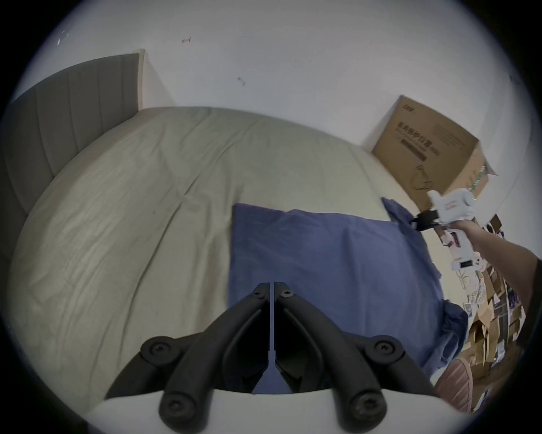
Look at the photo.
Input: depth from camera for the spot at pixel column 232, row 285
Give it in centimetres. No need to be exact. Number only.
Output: 18
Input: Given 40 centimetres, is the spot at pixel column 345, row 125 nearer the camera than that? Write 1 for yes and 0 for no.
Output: 0
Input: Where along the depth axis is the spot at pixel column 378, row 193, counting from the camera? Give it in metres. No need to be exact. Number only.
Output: 0.47
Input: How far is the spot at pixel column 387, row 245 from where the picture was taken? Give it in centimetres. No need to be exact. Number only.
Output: 30
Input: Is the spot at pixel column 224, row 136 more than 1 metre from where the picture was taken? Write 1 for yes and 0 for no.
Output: 0
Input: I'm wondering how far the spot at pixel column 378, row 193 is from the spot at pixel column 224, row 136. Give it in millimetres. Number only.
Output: 541
